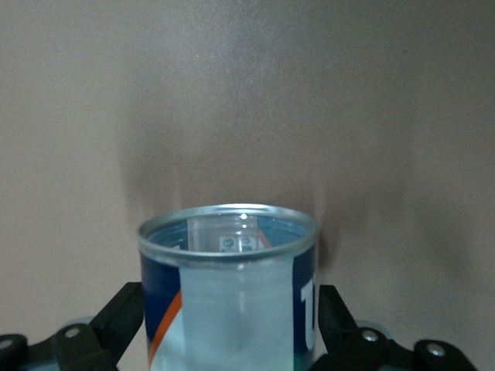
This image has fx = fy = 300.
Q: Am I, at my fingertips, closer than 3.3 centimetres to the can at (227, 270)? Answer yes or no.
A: No.
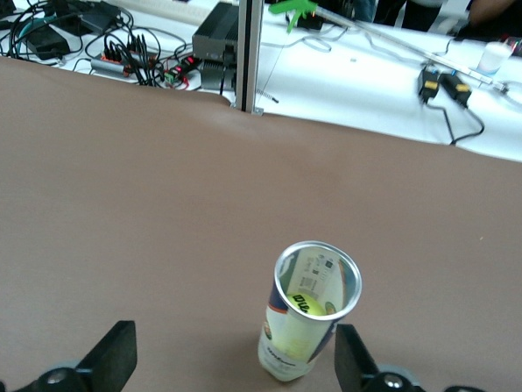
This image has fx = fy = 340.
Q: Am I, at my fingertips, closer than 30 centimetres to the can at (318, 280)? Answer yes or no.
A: Yes.
